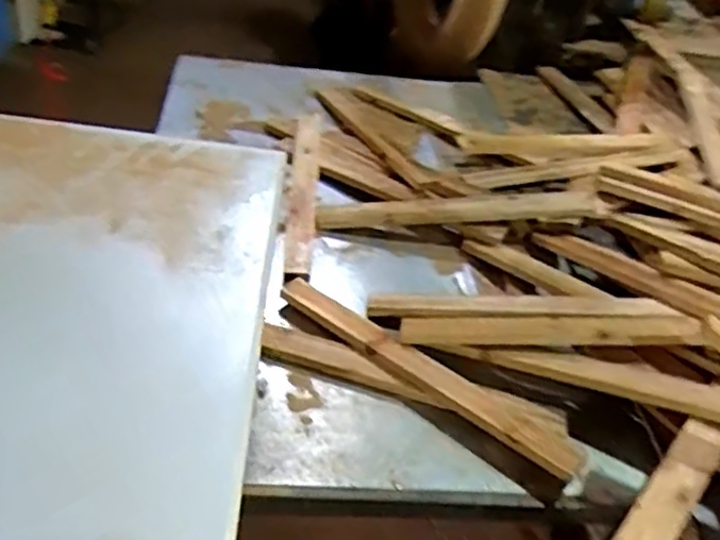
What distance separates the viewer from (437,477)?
2.984ft

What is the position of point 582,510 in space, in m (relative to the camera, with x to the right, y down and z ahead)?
(0.280, 0.304, 0.903)

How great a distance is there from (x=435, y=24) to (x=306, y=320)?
121.3cm

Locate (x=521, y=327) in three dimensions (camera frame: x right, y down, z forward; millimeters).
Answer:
(239, 86, 1057)

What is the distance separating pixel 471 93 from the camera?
180.7cm

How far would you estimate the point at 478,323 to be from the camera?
3.484ft

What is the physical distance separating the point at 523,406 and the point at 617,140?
80.1 centimetres

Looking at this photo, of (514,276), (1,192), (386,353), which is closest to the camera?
(1,192)

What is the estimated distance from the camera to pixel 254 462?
0.871m

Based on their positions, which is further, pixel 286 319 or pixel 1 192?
pixel 286 319

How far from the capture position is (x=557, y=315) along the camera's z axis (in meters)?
1.083

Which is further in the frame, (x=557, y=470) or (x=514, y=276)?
(x=514, y=276)

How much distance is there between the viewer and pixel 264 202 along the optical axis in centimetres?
87.9

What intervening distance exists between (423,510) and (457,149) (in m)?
0.903

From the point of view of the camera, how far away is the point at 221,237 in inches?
32.00

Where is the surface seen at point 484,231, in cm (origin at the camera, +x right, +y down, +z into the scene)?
(22.3, -7.0, 127.7)

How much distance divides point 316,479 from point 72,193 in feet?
1.502

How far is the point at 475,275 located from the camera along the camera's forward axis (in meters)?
1.227

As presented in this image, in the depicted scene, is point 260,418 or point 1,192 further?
point 260,418

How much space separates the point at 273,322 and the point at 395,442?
0.252 meters

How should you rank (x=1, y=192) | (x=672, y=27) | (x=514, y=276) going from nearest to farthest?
(x=1, y=192) < (x=514, y=276) < (x=672, y=27)

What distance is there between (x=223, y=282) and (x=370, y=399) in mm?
322

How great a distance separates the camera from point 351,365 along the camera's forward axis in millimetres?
1004
